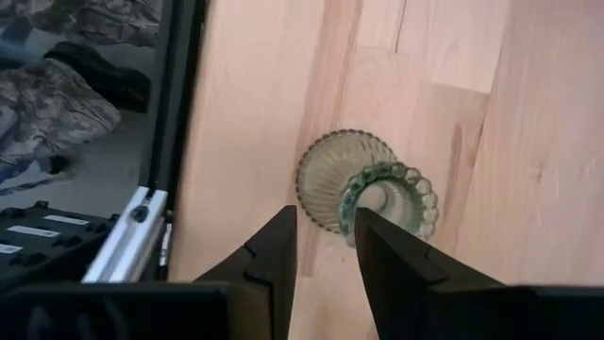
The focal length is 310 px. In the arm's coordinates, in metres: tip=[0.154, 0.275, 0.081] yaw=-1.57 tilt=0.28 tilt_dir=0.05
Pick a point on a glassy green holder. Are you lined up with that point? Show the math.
Glassy green holder: at (346, 164)
Spot straight below the gripper: (319, 189)
Offset right in the image ≈ 0.017 m
Offset up in the image ≈ 0.016 m
Image right, in the arm's axes = (cos(yaw), sin(yaw)) = (cos(-1.57), sin(-1.57)) = (0.001, -1.000)
Image up, in the arm's axes = (-sin(yaw), cos(yaw)) = (1.000, 0.001)
Move = offset right × image right + offset up × image up = 0.017 × (0.001, -1.000) + 0.016 × (1.000, 0.001) = (0.016, -0.017) m
Target = tip + move = (0.154, 0.275) + (0.016, -0.017) = (0.170, 0.258) m
Distance to move = √(0.016² + (-0.017)²) = 0.023 m
Lined up (within 0.02 m)? 0.023 ≥ 0.02, so no
